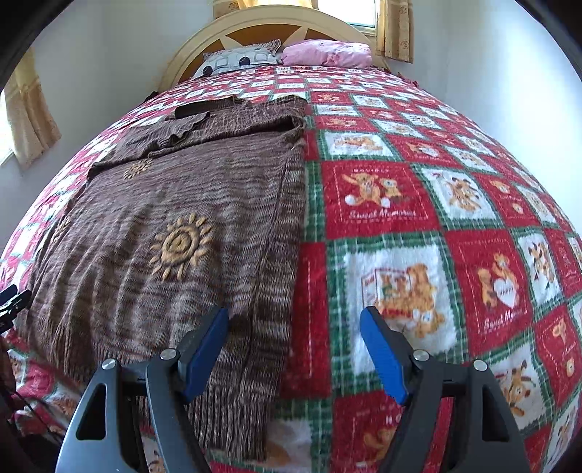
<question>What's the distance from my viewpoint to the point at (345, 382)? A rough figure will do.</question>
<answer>~10 cm</answer>
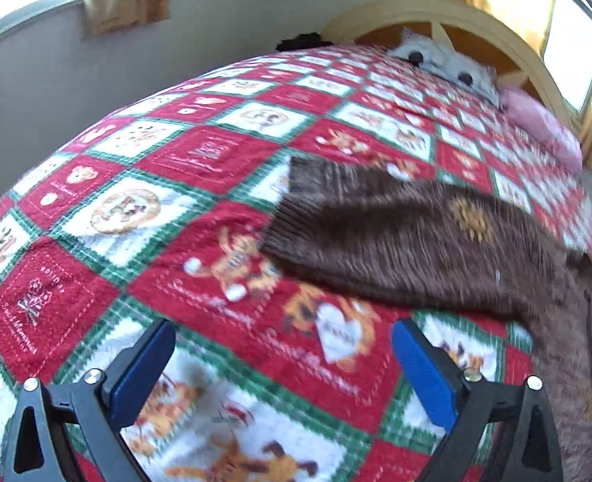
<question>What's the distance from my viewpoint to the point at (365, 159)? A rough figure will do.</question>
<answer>~25 cm</answer>
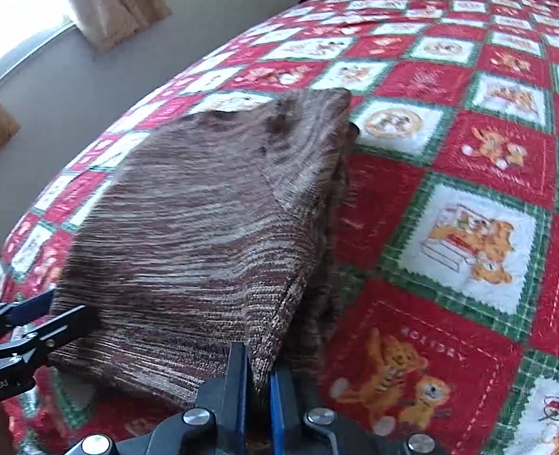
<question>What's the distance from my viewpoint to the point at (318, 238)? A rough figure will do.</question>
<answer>~14 cm</answer>
